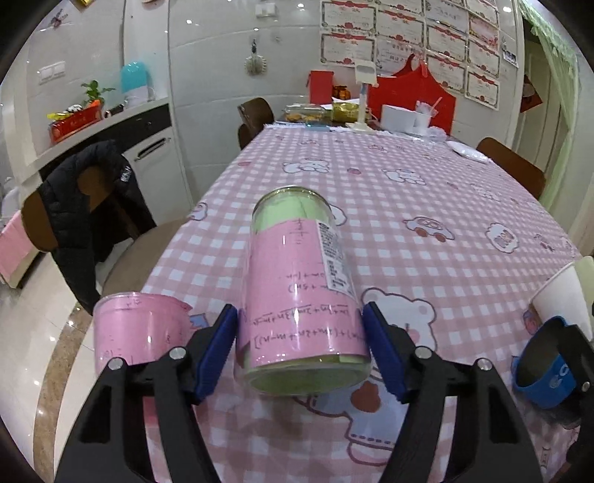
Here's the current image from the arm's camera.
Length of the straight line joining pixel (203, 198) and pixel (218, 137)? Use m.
1.064 meters.
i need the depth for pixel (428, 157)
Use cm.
46.7 centimeters.
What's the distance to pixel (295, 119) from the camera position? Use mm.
667 millimeters.
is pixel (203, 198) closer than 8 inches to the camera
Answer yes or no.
No.
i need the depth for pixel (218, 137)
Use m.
1.123 meters.
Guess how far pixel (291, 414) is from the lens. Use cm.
10.9 centimeters.
